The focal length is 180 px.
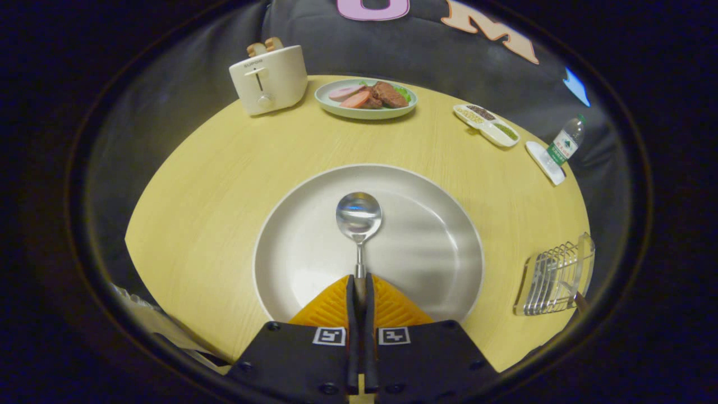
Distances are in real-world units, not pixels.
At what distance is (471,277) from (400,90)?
0.447 metres

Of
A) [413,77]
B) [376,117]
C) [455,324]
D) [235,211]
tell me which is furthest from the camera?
[413,77]

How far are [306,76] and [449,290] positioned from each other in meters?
0.575

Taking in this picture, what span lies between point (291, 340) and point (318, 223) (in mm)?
139

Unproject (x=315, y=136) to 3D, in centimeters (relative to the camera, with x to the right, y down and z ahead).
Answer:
(-7.7, -13.6, 27.2)

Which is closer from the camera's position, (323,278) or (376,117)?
(323,278)

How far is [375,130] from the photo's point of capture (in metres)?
0.283

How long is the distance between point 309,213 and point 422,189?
12.8 centimetres

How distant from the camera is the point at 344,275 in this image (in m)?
0.161

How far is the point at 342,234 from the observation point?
0.596ft

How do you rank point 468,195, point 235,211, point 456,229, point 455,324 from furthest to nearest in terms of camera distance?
point 468,195 > point 235,211 > point 456,229 > point 455,324

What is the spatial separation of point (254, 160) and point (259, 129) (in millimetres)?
102

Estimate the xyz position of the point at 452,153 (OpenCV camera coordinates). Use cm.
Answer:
(14.8, -10.5, 26.3)

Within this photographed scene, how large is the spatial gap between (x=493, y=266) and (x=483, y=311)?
2.56 inches

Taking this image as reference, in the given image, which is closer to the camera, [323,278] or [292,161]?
[323,278]

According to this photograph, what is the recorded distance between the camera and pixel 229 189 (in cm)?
21.7

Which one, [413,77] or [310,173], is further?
[413,77]

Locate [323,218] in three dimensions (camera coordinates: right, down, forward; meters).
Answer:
(-0.041, 0.011, 0.188)

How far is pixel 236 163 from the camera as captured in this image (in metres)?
0.243

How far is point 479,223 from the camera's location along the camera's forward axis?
0.204m

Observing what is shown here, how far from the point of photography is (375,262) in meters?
0.169

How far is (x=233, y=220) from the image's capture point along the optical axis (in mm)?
193

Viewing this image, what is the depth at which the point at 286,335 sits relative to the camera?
0.188ft
